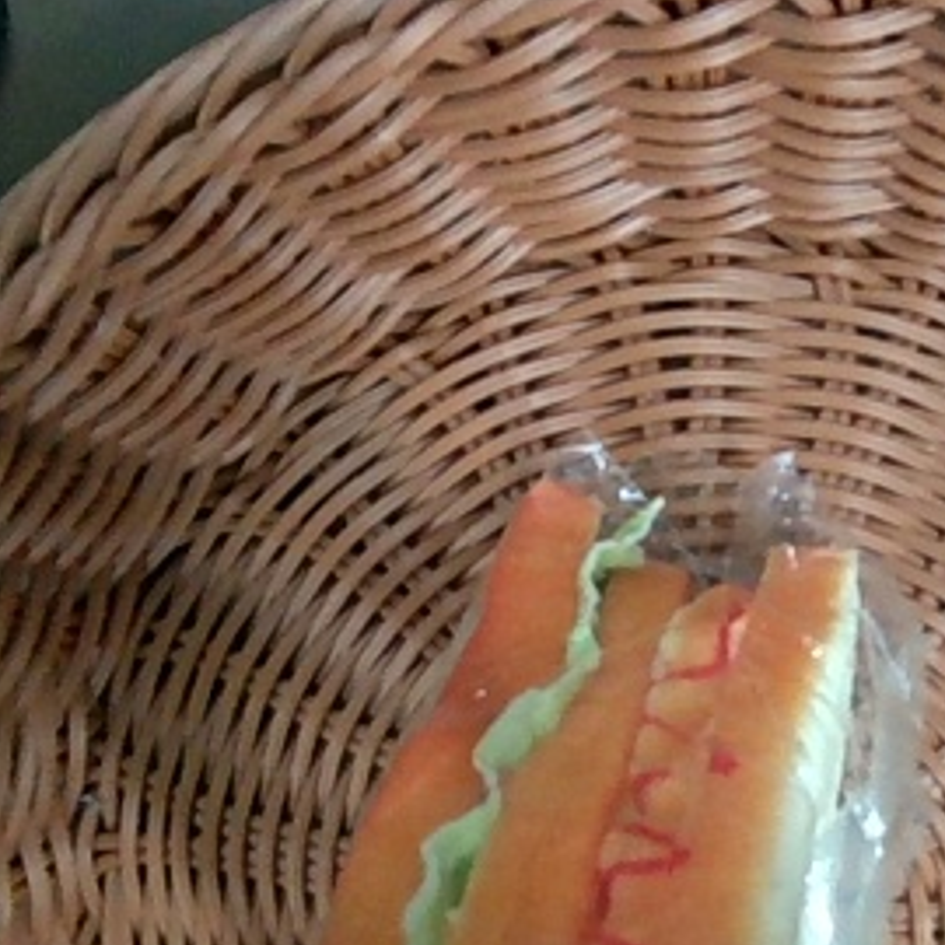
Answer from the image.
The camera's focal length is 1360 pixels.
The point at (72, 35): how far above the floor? 0.0 centimetres.
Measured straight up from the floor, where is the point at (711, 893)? 10.7 centimetres.
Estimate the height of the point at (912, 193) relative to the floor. 2.5 centimetres.
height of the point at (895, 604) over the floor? 1.9 centimetres.
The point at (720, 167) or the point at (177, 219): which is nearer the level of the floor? The point at (720, 167).
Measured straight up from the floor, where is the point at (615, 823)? 9.8 centimetres.
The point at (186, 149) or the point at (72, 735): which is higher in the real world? The point at (186, 149).
